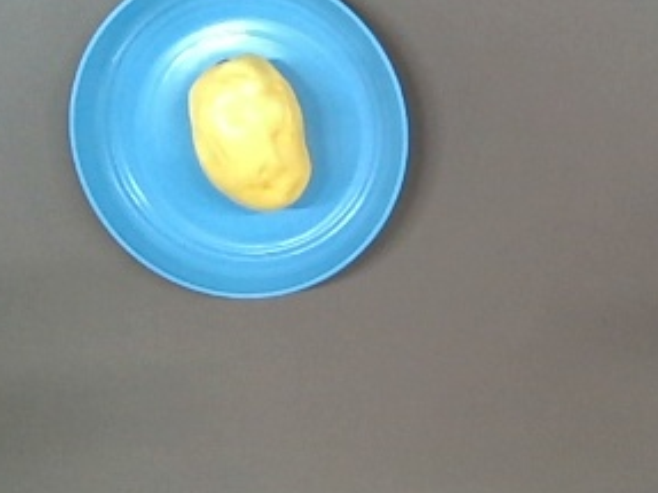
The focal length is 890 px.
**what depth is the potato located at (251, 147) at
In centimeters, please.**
Approximately 49.6 cm.

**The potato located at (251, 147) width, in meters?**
Probably around 0.063 m.

